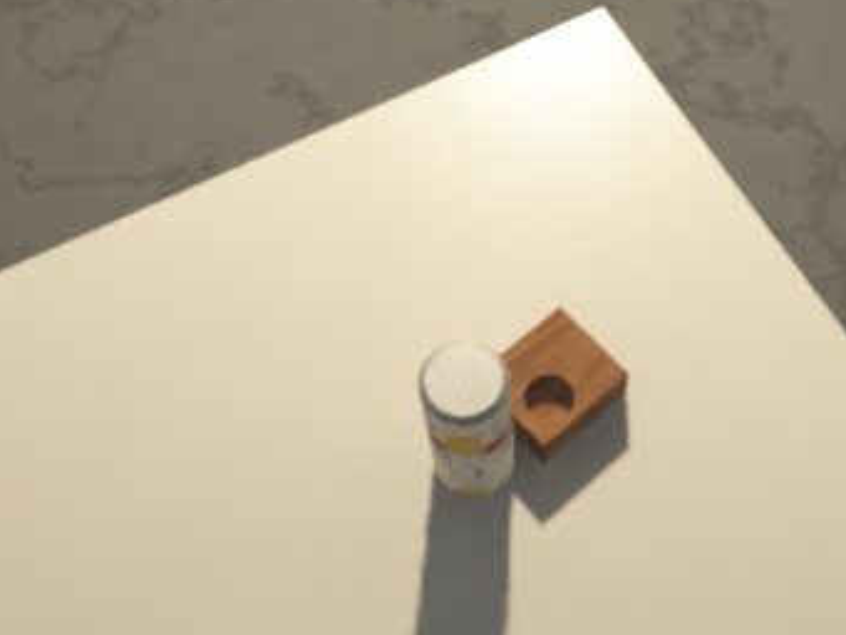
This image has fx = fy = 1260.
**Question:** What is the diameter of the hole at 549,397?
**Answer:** 3 centimeters

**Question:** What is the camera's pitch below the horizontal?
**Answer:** 63°

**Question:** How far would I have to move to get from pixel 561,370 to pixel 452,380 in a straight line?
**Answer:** 13 centimeters

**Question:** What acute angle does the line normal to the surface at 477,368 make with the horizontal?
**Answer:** 90°

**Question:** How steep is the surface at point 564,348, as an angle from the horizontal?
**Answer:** 0°

